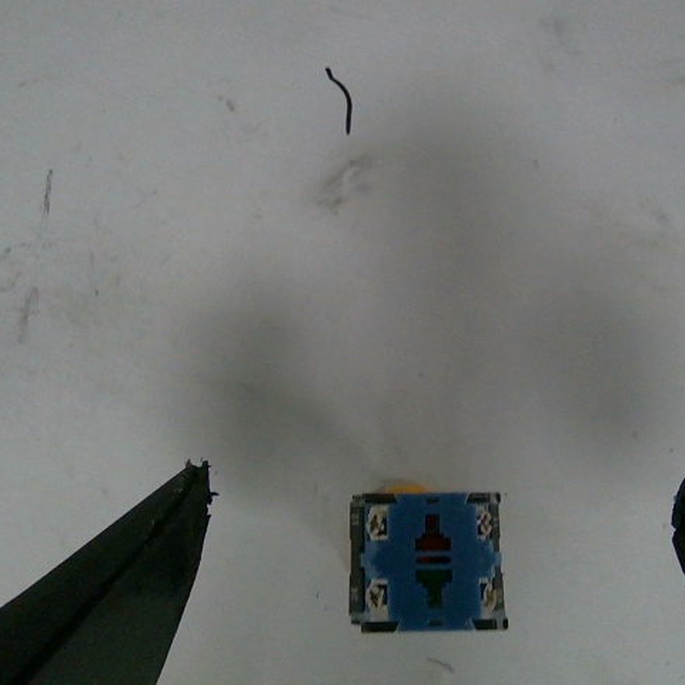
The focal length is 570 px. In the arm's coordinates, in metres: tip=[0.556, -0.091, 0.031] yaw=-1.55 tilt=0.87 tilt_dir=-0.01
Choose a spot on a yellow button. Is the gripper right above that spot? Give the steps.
Yellow button: at (428, 560)
Going straight down, the gripper lands at: (416, 488)
Offset right in the picture ≈ 0.003 m
Offset up in the picture ≈ -0.015 m
Picture right, in the arm's axes = (cos(yaw), sin(yaw)) = (cos(-1.55), sin(-1.55)) = (0.021, -1.000)
Picture up, in the arm's axes = (-sin(yaw), cos(yaw)) = (1.000, 0.021)
Move = offset right × picture right + offset up × picture up = 0.003 × (0.021, -1.000) + (-0.015) × (1.000, 0.021) = (-0.015, -0.003) m
Target = tip + move = (0.556, -0.091) + (-0.015, -0.003) = (0.541, -0.094) m
Length of the move = √((-0.015)² + (-0.003)²) = 0.015 m
Lined up (within 0.02 m)? 0.015 < 0.02, so yes
